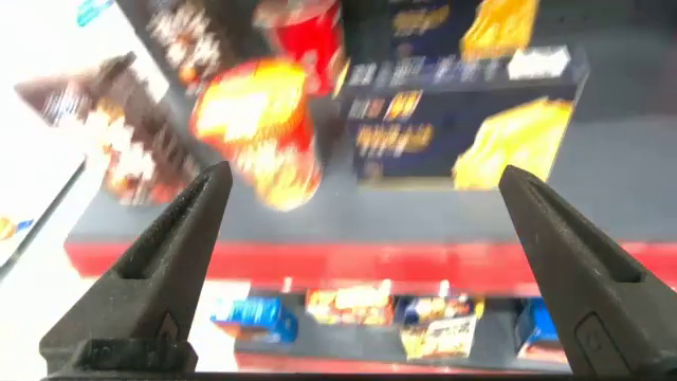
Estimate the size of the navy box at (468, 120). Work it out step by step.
Actual size: about 15.3 cm
Endpoints: (348, 130), (571, 113)
Size in pixels = sqrt((571 - 348)^2 + (130 - 113)^2) = 224 px
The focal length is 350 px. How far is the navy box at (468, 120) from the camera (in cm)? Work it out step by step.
Distance = focal length * actual size / size in pixels = 350 * 15.3 / 224 = 23.9 cm
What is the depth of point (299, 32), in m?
0.36
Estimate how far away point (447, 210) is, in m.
0.29
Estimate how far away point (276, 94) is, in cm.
26.0
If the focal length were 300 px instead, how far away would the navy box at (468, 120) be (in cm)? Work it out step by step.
Distance = focal length * actual size / size in pixels = 300 * 15.3 / 224 = 20.5 cm
